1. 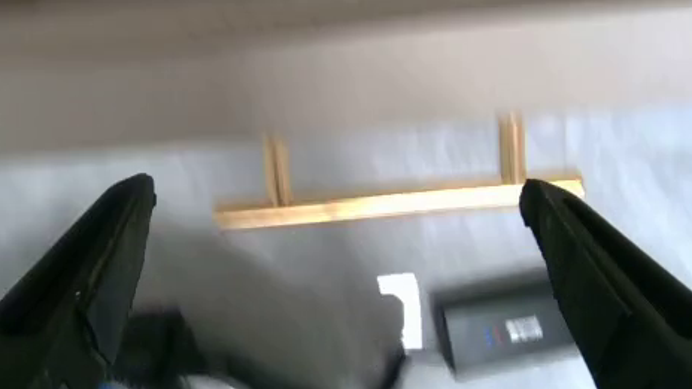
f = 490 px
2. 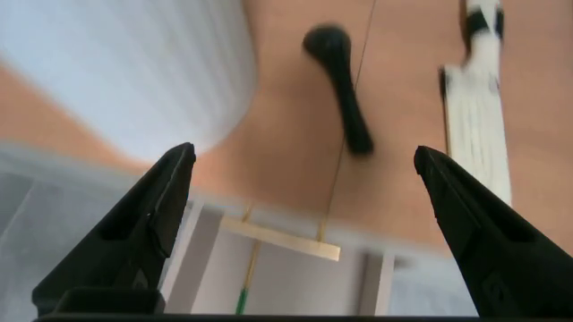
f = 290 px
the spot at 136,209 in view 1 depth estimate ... 10.4 centimeters
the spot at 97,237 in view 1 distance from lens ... 9.3 centimeters
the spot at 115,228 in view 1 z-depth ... 9.6 centimeters
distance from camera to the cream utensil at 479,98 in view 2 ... 29.8 centimeters
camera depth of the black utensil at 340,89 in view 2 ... 29.8 centimeters
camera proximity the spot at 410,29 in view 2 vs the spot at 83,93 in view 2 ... The spot at 83,93 in view 2
